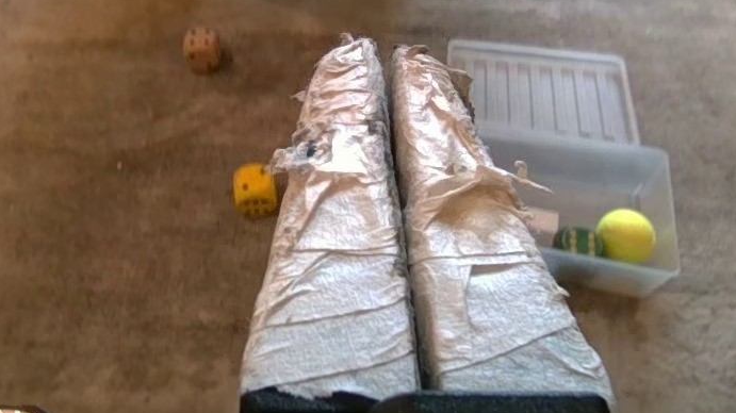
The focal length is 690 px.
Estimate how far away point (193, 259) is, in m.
0.843
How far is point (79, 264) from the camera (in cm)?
83.9
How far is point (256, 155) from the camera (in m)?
0.941
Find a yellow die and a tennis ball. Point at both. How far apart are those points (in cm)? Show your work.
Yellow die: pixel (252, 182), depth ≈ 85.3 cm
Tennis ball: pixel (626, 233), depth ≈ 79.5 cm
Offset across the image ≈ 44.0 cm
Depth offset = 85.3 - 79.5 = 5.8 cm
Total distance = sqrt(offset across the image^2 + depth offset^2) = sqrt(44.0^2 + 5.8^2) = 44.4 cm
